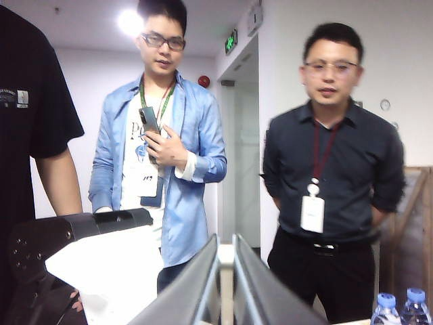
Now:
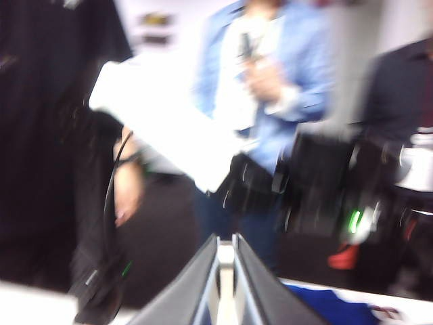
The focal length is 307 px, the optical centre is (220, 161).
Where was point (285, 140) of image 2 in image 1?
[196, 200]
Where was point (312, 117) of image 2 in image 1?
[217, 177]
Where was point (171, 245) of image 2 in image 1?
out of view
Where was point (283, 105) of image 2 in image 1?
[190, 168]
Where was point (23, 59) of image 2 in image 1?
out of view
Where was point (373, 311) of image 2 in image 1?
out of view
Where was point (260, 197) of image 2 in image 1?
moved
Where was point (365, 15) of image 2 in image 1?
[244, 92]
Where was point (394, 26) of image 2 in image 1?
[268, 98]
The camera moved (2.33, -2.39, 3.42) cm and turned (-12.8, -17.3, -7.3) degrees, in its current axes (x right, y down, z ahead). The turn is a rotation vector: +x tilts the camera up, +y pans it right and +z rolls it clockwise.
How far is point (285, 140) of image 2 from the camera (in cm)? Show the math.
Match in image 1: (196, 200)
Lens distortion: small
Corrected for the turn = (196, 200) rotated by (12.8, 17.3, 7.3) degrees = (290, 133)
Disparity in y = 133 - 140 = -7 px, too small to triangulate
Estimated depth ≈ 97.6 cm
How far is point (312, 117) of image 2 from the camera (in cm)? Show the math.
Match in image 1: (217, 177)
Lens distortion: small
Corrected for the turn = (217, 177) rotated by (12.8, 17.3, 7.3) degrees = (316, 112)
Disparity in y = 112 - 117 = -5 px, too small to triangulate
Estimated depth ≈ 96.6 cm
